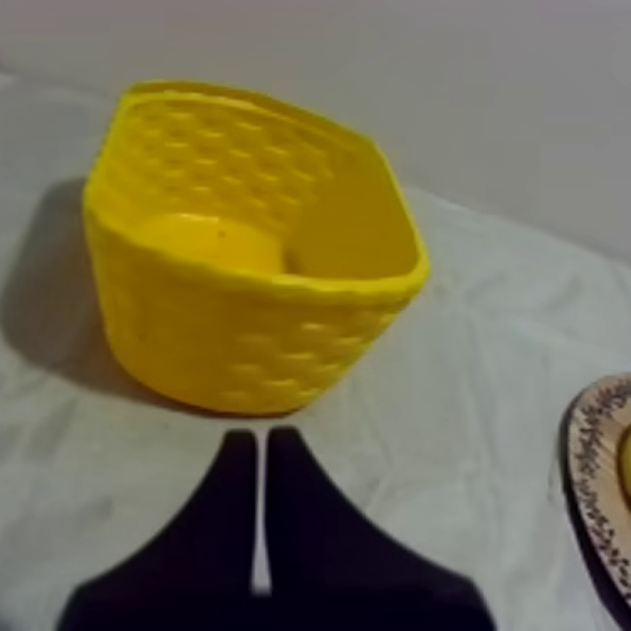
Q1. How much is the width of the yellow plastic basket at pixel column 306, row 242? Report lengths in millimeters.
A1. I'd estimate 172 mm.

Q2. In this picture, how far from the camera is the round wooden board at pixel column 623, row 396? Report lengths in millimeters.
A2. Close to 491 mm.

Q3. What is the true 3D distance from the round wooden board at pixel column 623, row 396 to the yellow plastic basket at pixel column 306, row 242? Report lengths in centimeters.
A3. approx 30.8 cm

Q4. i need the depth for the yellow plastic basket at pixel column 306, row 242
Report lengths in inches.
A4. Its depth is about 20.3 in.

